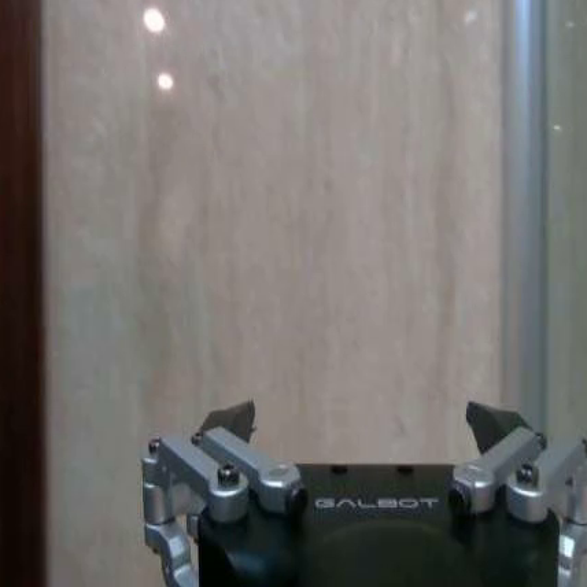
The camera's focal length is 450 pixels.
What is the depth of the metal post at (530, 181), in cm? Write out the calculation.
Actual size: about 4.9 cm
Opposite edges: (504, 181), (546, 181)
Size in the image = 546 - 504 = 42 px
Depth = focal length * actual size / size in the image = 450 * 4.9 / 42 = 52.5 cm
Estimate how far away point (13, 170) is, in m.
0.386
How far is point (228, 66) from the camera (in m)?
0.468
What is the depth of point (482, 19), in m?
0.564
